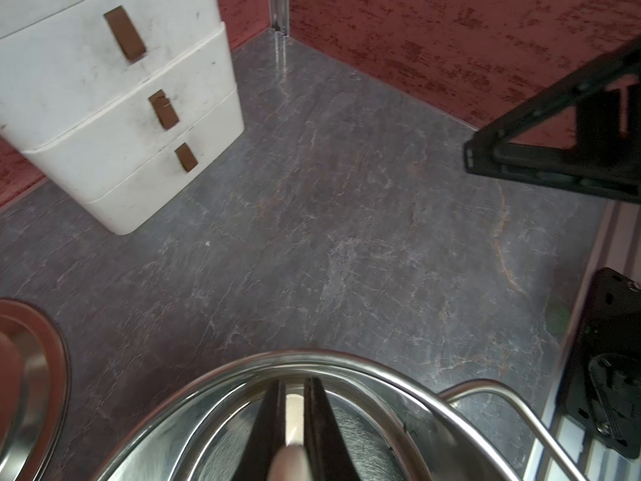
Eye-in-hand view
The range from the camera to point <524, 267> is 39.6 cm.
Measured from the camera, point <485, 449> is 15.0 cm away.
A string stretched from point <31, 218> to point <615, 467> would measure 76.5 cm.
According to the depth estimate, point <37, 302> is 31.3 cm from the camera.
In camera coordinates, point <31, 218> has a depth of 36.0 cm.
